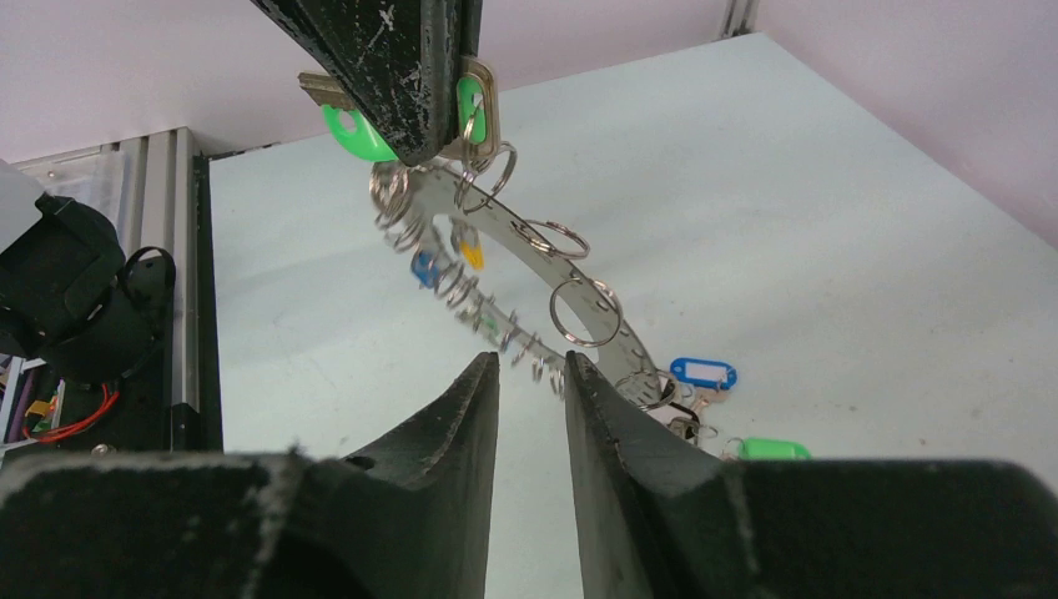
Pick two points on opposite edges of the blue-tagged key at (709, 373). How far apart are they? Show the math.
Actual span ≈ 4.9 cm
Edge pixels: (670, 369), (736, 377)
Span in pixels = √((736 − 670)² + (377 − 369)²) = 66 px
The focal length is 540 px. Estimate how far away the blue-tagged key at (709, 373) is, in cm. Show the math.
Distance = focal length × actual span / span in pixels = 540 × 4.9 / 66 = 40.1 cm
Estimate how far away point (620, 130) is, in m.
0.590
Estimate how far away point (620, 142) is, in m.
0.576
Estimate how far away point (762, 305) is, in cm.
44.4
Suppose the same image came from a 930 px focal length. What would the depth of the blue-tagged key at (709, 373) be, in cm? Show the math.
Distance = focal length × actual span / span in pixels = 930 × 4.9 / 66 = 69.0 cm
